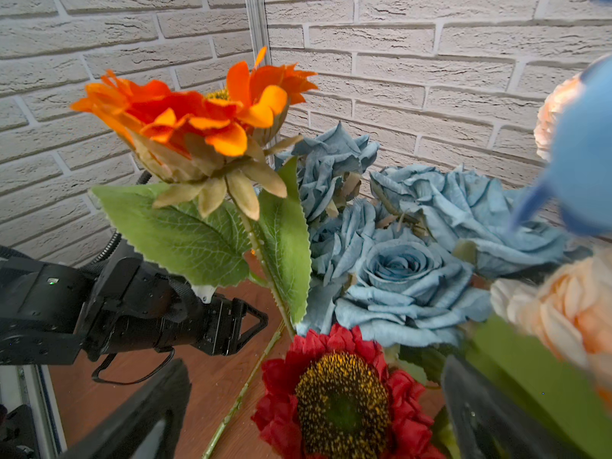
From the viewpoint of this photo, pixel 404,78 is fifty-two centimetres away.
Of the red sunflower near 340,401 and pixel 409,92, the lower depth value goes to the red sunflower near 340,401.
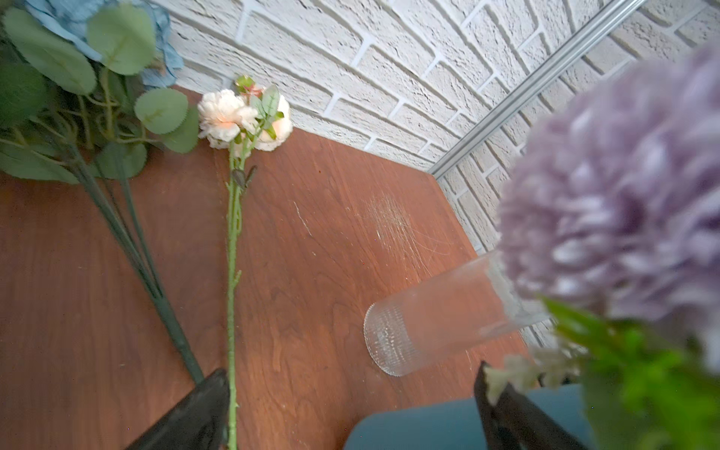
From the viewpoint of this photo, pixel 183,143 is twenty-six centimetres away.
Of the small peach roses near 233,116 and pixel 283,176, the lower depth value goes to the small peach roses near 233,116.
